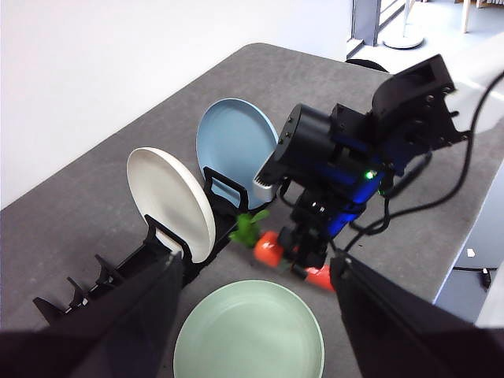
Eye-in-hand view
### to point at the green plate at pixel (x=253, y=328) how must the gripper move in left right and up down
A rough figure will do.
1cm to the left, 30cm down

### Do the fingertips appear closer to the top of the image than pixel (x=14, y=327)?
yes

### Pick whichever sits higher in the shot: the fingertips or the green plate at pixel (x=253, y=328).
the fingertips

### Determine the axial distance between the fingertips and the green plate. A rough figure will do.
30cm

